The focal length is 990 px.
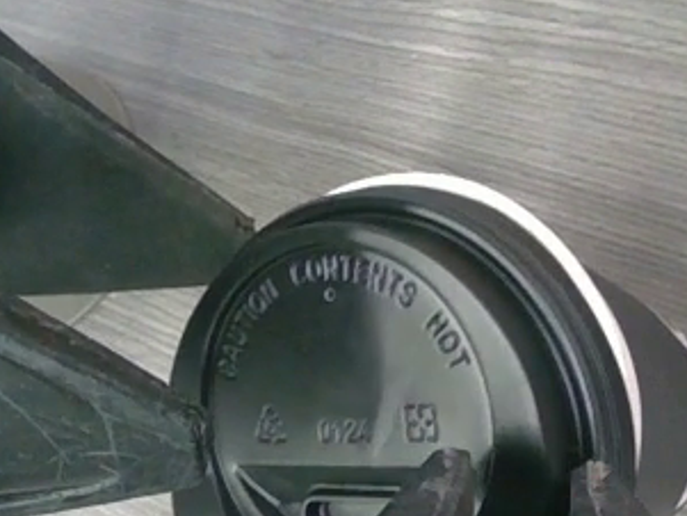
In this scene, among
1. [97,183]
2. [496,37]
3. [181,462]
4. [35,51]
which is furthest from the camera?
[35,51]

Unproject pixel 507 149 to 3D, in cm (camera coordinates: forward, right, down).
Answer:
(29.4, 4.9, -3.2)

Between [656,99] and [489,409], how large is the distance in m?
0.153

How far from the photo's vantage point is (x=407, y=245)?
6.19 inches

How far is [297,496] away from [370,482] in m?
0.016

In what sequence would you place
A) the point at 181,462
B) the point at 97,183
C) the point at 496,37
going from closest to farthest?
1. the point at 181,462
2. the point at 97,183
3. the point at 496,37

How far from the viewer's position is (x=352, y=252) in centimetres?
16.3

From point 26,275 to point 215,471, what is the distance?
0.068m

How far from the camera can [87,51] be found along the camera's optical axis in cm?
41.0

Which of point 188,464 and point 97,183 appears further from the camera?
point 97,183

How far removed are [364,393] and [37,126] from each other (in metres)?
0.088

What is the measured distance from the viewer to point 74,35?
16.38 inches

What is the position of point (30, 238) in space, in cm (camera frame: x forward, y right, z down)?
(21.6, -6.1, -0.3)

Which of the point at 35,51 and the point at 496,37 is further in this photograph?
the point at 35,51

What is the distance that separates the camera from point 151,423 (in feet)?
0.481

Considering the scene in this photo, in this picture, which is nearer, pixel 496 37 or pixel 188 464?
pixel 188 464

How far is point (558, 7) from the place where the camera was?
11.47 inches

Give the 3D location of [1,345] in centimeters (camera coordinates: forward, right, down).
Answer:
(14.0, -4.4, 1.2)

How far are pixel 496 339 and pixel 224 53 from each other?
0.800ft

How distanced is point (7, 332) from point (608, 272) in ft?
0.571

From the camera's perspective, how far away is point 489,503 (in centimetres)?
14.6

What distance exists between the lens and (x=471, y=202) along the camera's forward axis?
16.7 cm

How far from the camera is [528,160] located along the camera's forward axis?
289mm
